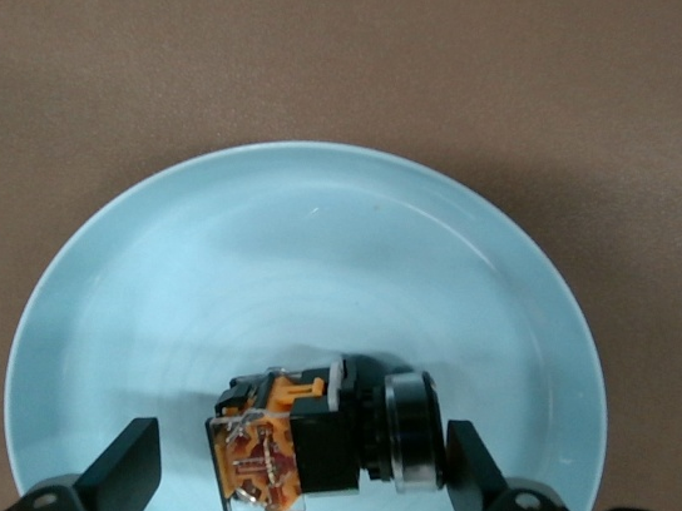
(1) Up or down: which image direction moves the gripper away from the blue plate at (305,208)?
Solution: down
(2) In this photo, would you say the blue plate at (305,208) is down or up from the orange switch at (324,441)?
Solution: up
